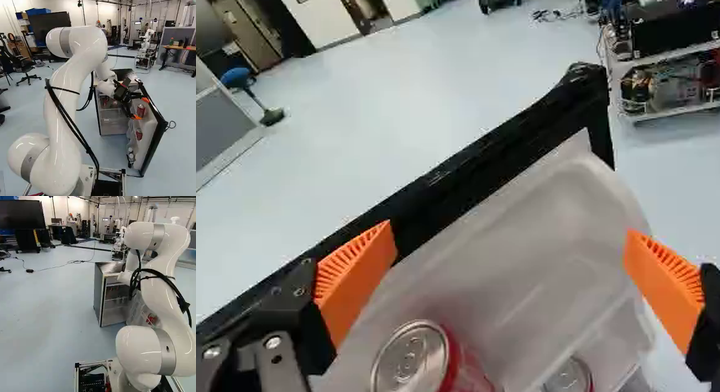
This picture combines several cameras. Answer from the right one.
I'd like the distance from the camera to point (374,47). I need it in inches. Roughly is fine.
217 in
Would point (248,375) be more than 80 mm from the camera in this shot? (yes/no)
Yes
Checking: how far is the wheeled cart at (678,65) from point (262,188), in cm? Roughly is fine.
300 cm
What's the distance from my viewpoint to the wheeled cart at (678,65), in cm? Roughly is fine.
105 cm
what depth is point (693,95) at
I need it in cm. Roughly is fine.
110 cm
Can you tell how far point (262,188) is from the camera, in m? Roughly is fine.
2.68 m
